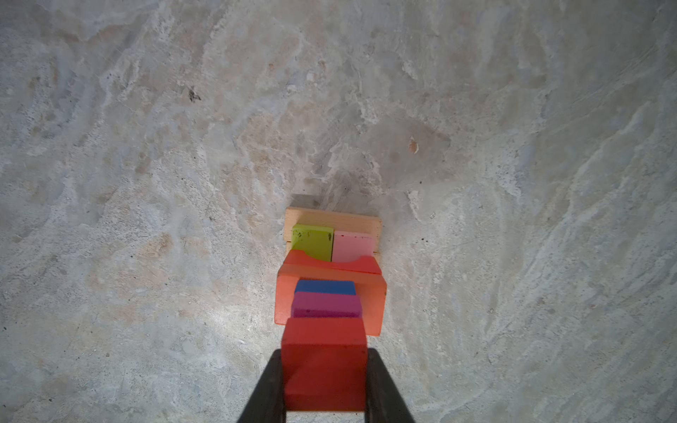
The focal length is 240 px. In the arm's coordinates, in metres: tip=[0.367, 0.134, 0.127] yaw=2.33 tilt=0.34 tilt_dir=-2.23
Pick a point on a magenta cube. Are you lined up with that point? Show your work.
Magenta cube: at (326, 305)
Where the gripper would land: (323, 364)
Error right in the picture: about 0.001 m
Error up in the picture: about 0.017 m
Picture right, in the arm's axes = (cos(yaw), sin(yaw)) = (cos(2.33), sin(2.33)) = (-0.688, 0.725)
Picture up, in the arm's axes = (-sin(yaw), cos(yaw)) = (-0.725, -0.688)
Move = error right * picture right + error up * picture up = 0.001 * (-0.688, 0.725) + 0.017 * (-0.725, -0.688) = (-0.013, -0.011) m
New position = tip + move = (0.367, 0.134) + (-0.013, -0.011) = (0.354, 0.123) m
Distance to move = sqrt((-0.013)^2 + (-0.011)^2) = 0.017 m
Lined up (within 0.02 m)? 0.017 < 0.02, so yes
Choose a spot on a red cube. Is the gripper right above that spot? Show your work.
Red cube: at (324, 366)
Where the gripper would land: (323, 364)
Error right in the picture: about 0.001 m
Error up in the picture: about 0.009 m
Picture right, in the arm's axes = (cos(yaw), sin(yaw)) = (cos(2.33), sin(2.33)) = (-0.688, 0.725)
Picture up, in the arm's axes = (-sin(yaw), cos(yaw)) = (-0.725, -0.688)
Move = error right * picture right + error up * picture up = 0.001 * (-0.688, 0.725) + 0.009 * (-0.725, -0.688) = (-0.007, -0.005) m
New position = tip + move = (0.367, 0.134) + (-0.007, -0.005) = (0.360, 0.129) m
Distance to move = sqrt((-0.007)^2 + (-0.005)^2) = 0.009 m
Lined up (within 0.02 m)? 0.009 < 0.02, so yes
